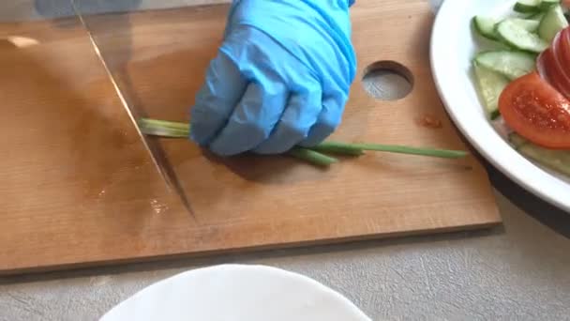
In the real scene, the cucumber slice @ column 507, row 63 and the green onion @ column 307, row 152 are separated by 14.3 centimetres, point to point.
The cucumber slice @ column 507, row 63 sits 60.4 centimetres from the camera.
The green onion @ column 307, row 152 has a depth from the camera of 57.7 centimetres.
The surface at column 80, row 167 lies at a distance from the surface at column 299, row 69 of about 14.9 centimetres.
